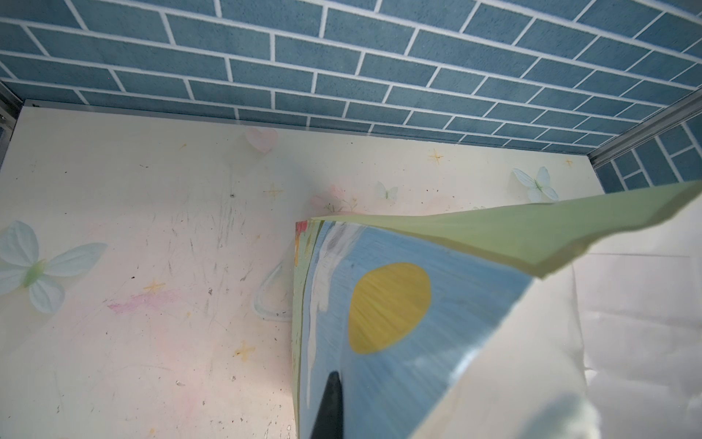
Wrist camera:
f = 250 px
Between the surface at (217, 49) and the surface at (161, 406), the one more in the foreground is the surface at (161, 406).
Between the surface at (567, 73) and the surface at (88, 18), the one more in the foreground is the surface at (88, 18).
A straight line from the surface at (161, 406) to the surface at (286, 263) would be 20 centimetres long.
